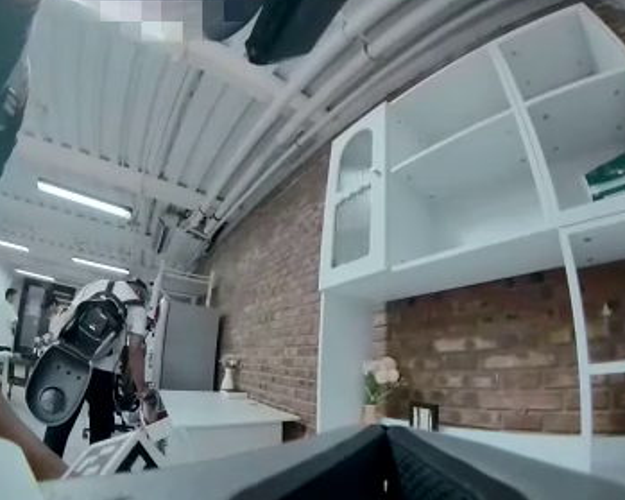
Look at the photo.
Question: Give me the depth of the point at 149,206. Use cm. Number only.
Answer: 404.4

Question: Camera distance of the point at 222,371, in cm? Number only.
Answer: 257.5

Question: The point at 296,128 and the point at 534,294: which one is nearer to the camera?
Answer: point at 534,294

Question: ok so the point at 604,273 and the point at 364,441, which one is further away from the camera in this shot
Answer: point at 604,273

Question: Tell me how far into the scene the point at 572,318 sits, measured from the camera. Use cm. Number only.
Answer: 49.0

